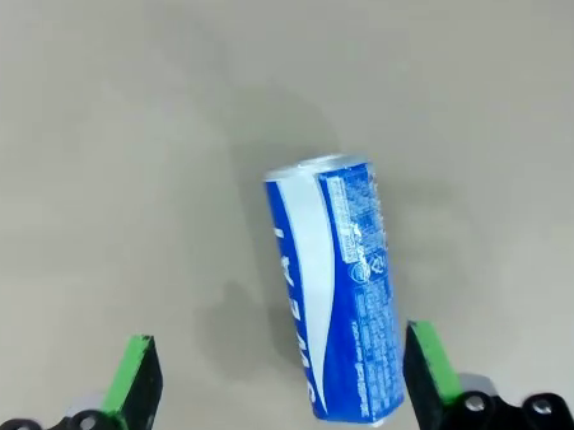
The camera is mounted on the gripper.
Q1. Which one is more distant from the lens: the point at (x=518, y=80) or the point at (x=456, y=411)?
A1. The point at (x=518, y=80)

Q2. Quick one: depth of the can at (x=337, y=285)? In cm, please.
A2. Approximately 19.2 cm

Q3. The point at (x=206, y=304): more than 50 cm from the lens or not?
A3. Nope

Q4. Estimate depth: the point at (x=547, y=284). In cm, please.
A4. Approximately 23.9 cm

